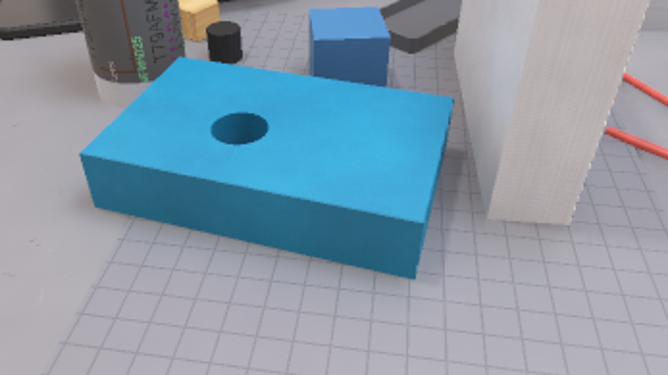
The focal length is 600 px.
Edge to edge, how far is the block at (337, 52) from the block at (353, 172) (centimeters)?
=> approx. 1.9 cm
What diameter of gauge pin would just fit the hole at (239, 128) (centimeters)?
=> approx. 2.4 cm
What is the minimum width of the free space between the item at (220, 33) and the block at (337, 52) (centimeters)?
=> approx. 4.2 cm
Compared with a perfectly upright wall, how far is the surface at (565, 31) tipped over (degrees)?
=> approx. 0°
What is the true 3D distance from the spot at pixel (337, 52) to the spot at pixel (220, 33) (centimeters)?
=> approx. 8.0 cm
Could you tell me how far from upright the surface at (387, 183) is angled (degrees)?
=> approx. 90°
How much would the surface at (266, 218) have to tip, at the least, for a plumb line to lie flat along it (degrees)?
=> approx. 0°
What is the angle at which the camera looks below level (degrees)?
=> approx. 39°
